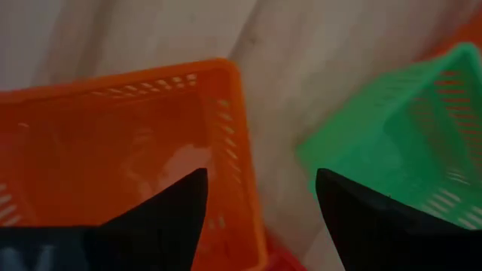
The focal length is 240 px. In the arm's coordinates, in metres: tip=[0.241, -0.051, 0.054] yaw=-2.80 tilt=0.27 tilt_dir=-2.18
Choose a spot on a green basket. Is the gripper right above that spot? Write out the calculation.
Green basket: at (399, 141)
Where the gripper would land: (253, 166)
Offset right in the picture ≈ 0.145 m
Offset up in the picture ≈ -0.004 m
Picture right, in the arm's axes = (cos(yaw), sin(yaw)) = (cos(-2.80), sin(-2.80)) = (-0.942, -0.335)
Picture up, in the arm's axes = (-sin(yaw), cos(yaw)) = (0.335, -0.942)
Move = offset right * picture right + offset up * picture up = 0.145 * (-0.942, -0.335) + (-0.004) * (0.335, -0.942) = (-0.138, -0.045) m
New position = tip + move = (0.241, -0.051) + (-0.138, -0.045) = (0.103, -0.096) m
Distance to move = sqrt((-0.138)^2 + (-0.045)^2) = 0.145 m
Lined up (within 0.02 m)? 0.145 >= 0.02, so no
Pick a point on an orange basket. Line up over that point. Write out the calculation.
Orange basket: at (106, 136)
Where the gripper would land: (253, 166)
Offset right in the picture ≈ -0.086 m
Offset up in the picture ≈ 0.011 m
Picture right, in the arm's axes = (cos(yaw), sin(yaw)) = (cos(-2.80), sin(-2.80)) = (-0.942, -0.335)
Picture up, in the arm's axes = (-sin(yaw), cos(yaw)) = (0.335, -0.942)
Move = offset right * picture right + offset up * picture up = -0.086 * (-0.942, -0.335) + 0.011 * (0.335, -0.942) = (0.085, 0.018) m
New position = tip + move = (0.241, -0.051) + (0.085, 0.018) = (0.326, -0.033) m
Distance to move = sqrt(0.085^2 + 0.018^2) = 0.087 m
Lined up already (within 0.02 m)? 0.087 >= 0.02, so no
